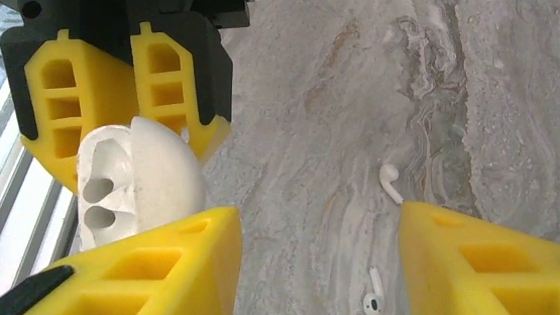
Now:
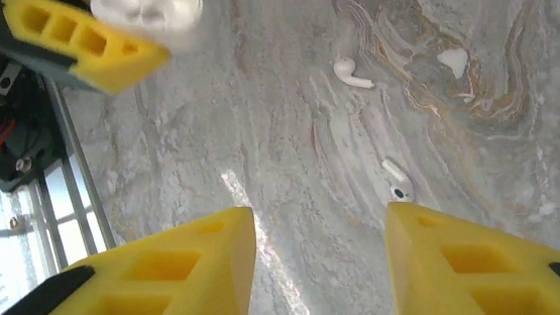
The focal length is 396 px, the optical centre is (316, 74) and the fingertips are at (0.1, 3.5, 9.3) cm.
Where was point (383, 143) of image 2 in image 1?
[380, 254]
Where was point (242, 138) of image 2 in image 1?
[270, 160]
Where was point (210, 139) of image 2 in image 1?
[242, 139]
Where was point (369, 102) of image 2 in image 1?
[389, 213]
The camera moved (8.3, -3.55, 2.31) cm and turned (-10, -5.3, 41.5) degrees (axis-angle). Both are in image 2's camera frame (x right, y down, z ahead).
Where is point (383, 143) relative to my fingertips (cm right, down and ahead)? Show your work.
Match in image 1: (380, 254)
Lens distortion: small
With the camera's turn undone = (380, 254) rotated by (10, 5.3, -41.5) degrees = (490, 89)
Disparity in x = 490 - 383 = 107 px
Pixels from centre = 490 - 316 = 174 px
Depth = (focal length · move right - pixels from centre · move ahead) / disparity = (396 · 8.3 - 174 · 2.31) / 107 = (3286.8 - 401.94) / 107 = 2884.86 / 107 = 27.0 cm
Right of the camera = (x - centre x) · depth / focal length = (383 - 316) · 27.0 / 396 = 4.6 cm
Down from the camera = (y - centre y) · depth / focal length = (143 - 74) · 27.0 / 396 = 4.7 cm
From the fingertips = (right, down, depth) - fingertips = (4.6, 4.7, 27.0) - (0.1, 3.5, 9.3) = (4.5, 1.2, 17.7) cm
Is that point where the fingertips would close? no
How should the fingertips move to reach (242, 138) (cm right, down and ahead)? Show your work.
Match in image 1: (270, 160)
Lens distortion: small
With the camera's turn undone = (270, 160) rotated by (10, 5.3, -41.5) degrees = (348, 91)
Disparity in x = 348 - 242 = 106 px
Pixels from centre = 348 - 316 = 32 px
Depth = (focal length · move right - pixels from centre · move ahead) / disparity = (396 · 8.3 - 32 · 2.31) / 106 = (3286.8 - 73.92) / 106 = 3212.88 / 106 = 30.3 cm
Right of the camera = (x - centre x) · depth / focal length = (242 - 316) · 30.3 / 396 = -5.7 cm
Down from the camera = (y - centre y) · depth / focal length = (138 - 74) · 30.3 / 396 = 4.9 cm
From the fingertips = (right, down, depth) - fingertips = (-5.7, 4.9, 30.3) - (0.1, 3.5, 9.3) = (-5.8, 1.4, 21.0) cm
Is that point where the fingertips would close? no
